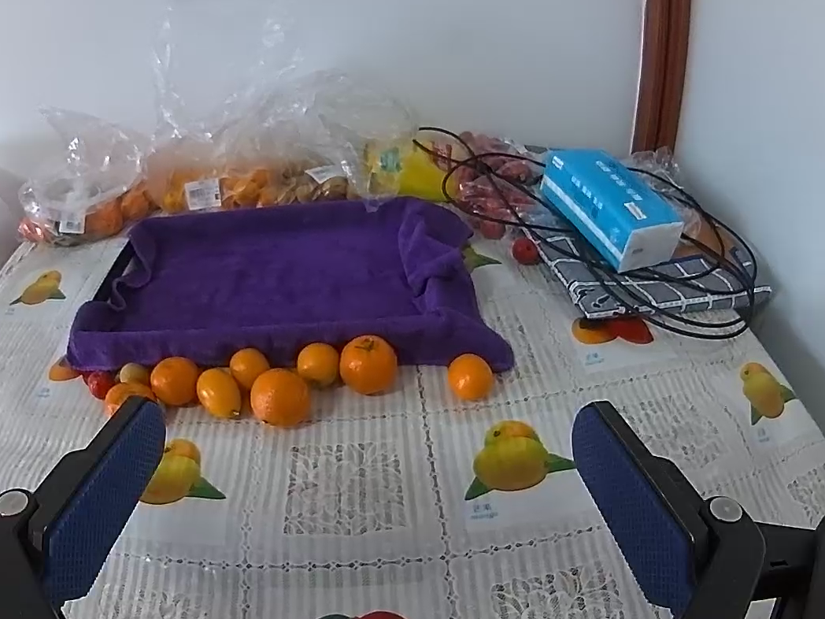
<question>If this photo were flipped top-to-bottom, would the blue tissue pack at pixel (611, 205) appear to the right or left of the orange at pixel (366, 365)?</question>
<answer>right</answer>
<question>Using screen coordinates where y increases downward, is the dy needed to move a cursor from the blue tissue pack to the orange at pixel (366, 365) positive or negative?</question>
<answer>positive</answer>
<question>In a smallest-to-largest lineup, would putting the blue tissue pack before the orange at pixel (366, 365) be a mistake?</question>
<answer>yes</answer>
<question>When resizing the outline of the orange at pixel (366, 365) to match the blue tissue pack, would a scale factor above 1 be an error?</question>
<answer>no</answer>
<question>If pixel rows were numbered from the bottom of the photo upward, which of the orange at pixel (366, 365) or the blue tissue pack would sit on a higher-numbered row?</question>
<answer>the blue tissue pack</answer>
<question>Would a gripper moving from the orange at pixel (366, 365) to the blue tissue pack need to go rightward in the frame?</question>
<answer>yes</answer>
